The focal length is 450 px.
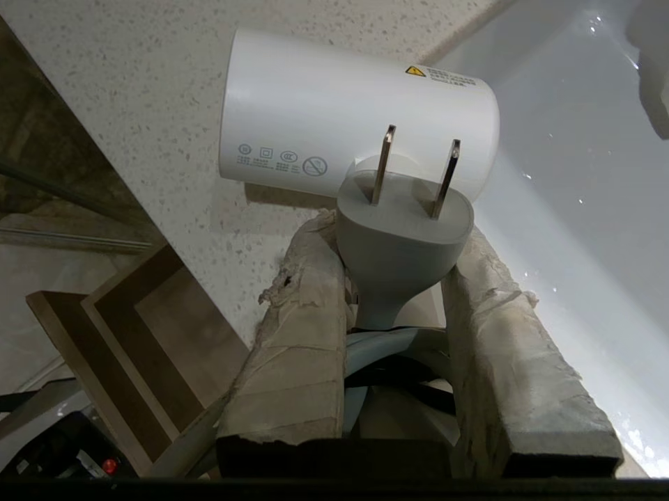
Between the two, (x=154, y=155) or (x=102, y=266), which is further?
(x=102, y=266)

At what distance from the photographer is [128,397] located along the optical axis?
2.224 ft

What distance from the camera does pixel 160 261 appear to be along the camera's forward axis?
77.2 cm

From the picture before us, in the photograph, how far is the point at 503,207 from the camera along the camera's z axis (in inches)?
16.06

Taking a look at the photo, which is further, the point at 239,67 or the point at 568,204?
the point at 568,204

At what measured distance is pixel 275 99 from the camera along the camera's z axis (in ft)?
0.651

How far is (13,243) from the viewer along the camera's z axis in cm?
111.1

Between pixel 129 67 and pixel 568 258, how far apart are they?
39.2cm

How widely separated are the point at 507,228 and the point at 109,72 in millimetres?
348

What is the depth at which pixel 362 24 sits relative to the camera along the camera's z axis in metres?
0.326

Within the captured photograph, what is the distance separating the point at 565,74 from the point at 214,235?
33.9cm

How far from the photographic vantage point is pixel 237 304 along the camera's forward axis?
0.280 metres

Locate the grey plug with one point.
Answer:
(403,223)

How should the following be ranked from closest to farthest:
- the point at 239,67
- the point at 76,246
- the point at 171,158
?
1. the point at 239,67
2. the point at 171,158
3. the point at 76,246

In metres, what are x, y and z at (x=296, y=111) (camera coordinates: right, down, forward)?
(-0.016, -0.061, 0.199)

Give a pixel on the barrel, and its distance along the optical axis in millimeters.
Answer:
(324, 111), 199 millimeters

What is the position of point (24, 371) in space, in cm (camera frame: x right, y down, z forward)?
(-74.3, 29.1, 110.2)

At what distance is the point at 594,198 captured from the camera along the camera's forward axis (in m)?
0.389

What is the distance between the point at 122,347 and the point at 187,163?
0.555 meters
